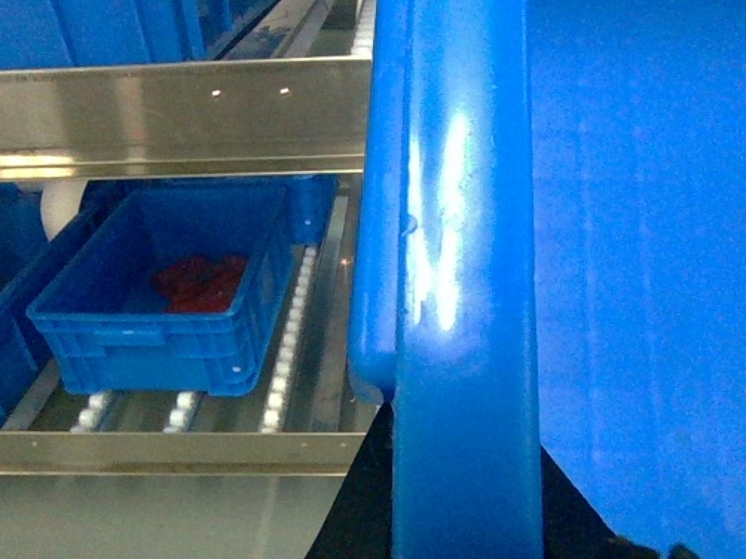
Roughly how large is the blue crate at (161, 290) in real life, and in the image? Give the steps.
Physical size ≈ 40.2 cm
Endpoints: (46, 290), (284, 290)
Size in the image = 284 − 46 = 238 px
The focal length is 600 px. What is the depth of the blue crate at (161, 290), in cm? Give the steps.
Depth = focal length × physical size / size in the image = 600 × 40.2 / 238 = 101.3 cm
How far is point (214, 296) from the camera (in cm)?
117.6
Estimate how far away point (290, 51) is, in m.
0.55
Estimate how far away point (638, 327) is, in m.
0.23
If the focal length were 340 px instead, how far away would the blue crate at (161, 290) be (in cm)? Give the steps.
Depth = focal length × physical size / size in the image = 340 × 40.2 / 238 = 57.4 cm
